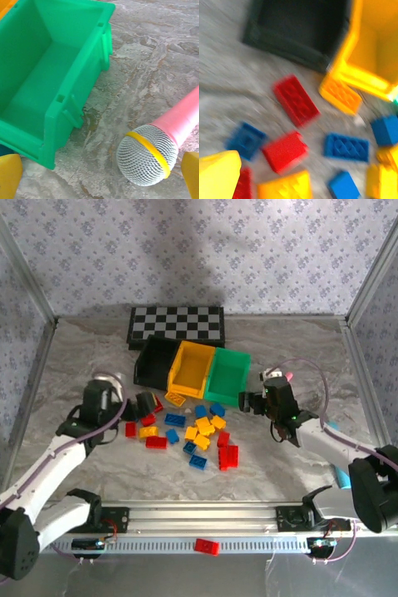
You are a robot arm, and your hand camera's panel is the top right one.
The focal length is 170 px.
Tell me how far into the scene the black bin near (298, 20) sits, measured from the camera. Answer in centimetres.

Maybe 28.4 cm.

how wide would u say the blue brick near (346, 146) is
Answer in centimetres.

I'd say 3.2 cm.

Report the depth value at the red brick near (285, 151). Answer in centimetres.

About 18.6 cm.

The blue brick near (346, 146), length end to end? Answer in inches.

Somewhere around 2.6 in.

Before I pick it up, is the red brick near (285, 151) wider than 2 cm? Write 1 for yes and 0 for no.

1

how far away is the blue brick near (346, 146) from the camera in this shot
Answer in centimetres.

Maybe 23.4 cm.

